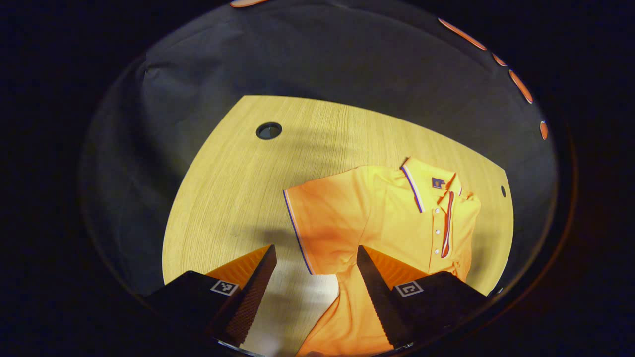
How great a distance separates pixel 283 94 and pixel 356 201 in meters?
0.370

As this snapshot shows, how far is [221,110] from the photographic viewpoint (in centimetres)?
39.4

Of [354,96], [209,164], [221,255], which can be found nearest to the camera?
[221,255]

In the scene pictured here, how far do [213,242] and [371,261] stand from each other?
0.820 ft

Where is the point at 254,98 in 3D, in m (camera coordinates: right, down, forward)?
(-0.187, -0.277, 0.379)

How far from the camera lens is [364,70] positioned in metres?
0.264

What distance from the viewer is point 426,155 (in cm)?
33.0

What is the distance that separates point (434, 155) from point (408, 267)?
37.5 cm

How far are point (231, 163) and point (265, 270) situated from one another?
0.842 feet

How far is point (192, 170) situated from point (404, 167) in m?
0.456

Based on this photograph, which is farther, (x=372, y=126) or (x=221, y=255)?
(x=372, y=126)

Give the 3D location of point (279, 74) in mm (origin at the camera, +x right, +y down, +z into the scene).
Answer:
(-97, -302, 299)

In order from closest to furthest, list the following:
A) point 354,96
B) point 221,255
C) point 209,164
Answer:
point 221,255
point 209,164
point 354,96

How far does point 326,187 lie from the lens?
0.271 meters

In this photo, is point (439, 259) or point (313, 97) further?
point (313, 97)

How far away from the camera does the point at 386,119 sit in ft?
1.250

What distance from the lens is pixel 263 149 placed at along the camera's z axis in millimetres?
307

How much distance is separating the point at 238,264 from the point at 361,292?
0.670 ft

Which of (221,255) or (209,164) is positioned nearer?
(221,255)

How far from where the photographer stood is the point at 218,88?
313 mm

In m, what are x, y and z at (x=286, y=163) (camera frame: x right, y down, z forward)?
(-0.058, -0.040, 0.293)

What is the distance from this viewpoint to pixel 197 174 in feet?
0.869

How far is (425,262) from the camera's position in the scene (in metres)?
0.210
